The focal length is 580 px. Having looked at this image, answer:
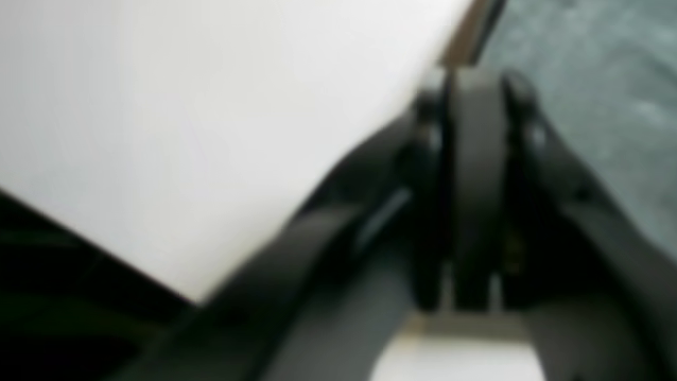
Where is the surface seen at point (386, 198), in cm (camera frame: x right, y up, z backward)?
(0.7, -0.1, -8.6)

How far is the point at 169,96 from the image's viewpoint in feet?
0.577

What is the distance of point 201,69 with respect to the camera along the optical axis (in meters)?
0.175

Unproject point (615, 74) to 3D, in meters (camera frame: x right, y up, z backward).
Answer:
(0.084, 0.035, -0.162)

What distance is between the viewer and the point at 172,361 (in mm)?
64

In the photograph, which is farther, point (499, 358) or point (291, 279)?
point (499, 358)

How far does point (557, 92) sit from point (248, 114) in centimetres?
9.1

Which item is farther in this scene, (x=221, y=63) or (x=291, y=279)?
(x=221, y=63)

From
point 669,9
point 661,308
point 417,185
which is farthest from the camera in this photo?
point 669,9

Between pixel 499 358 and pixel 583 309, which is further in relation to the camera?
pixel 499 358

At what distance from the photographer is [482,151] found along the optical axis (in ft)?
0.313

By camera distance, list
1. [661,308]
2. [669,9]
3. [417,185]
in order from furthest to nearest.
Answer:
1. [669,9]
2. [417,185]
3. [661,308]

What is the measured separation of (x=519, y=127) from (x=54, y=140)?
136 mm

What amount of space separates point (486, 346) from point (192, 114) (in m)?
0.109

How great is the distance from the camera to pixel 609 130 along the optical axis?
16.2 cm

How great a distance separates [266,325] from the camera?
0.066 meters

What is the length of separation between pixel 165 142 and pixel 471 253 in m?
0.108

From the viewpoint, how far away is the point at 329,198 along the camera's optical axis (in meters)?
0.087

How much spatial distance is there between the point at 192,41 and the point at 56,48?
0.037 meters

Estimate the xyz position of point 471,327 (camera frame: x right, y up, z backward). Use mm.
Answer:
(40, -41, -171)

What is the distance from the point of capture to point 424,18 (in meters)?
0.169

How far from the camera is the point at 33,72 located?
0.179 m

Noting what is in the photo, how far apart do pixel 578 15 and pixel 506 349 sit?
0.104m
